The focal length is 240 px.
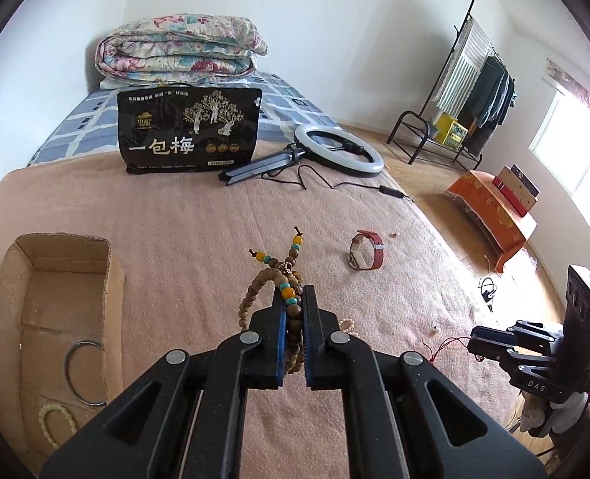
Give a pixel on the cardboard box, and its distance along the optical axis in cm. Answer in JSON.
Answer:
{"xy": [112, 281], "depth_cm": 16.9}

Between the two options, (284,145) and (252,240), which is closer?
(252,240)

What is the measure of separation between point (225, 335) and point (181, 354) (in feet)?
0.557

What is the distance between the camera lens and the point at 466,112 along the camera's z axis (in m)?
1.584

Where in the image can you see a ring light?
(338, 150)

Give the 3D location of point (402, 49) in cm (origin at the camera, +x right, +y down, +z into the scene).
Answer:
(89.8, -154.9, 131.8)

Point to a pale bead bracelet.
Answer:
(50, 423)

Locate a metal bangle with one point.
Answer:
(77, 373)

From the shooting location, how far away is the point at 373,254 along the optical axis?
14.55 inches

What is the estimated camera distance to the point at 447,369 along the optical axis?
259 mm

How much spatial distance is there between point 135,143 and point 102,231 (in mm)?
147

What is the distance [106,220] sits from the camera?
0.257 metres

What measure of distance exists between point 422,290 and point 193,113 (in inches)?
18.30

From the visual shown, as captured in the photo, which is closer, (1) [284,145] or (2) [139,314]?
(2) [139,314]

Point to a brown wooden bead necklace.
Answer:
(254, 296)

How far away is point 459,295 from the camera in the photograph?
1.224ft

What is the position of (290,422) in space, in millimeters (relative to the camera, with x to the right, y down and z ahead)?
(-4, 179, 181)

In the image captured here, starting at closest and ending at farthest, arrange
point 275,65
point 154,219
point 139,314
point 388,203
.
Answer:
1. point 139,314
2. point 154,219
3. point 388,203
4. point 275,65

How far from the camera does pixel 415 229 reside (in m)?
0.458

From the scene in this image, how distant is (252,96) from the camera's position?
1.047 ft

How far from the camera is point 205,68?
2.424 ft

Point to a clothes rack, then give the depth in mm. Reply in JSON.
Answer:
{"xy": [468, 97], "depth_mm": 1412}

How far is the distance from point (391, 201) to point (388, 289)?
25.2 cm
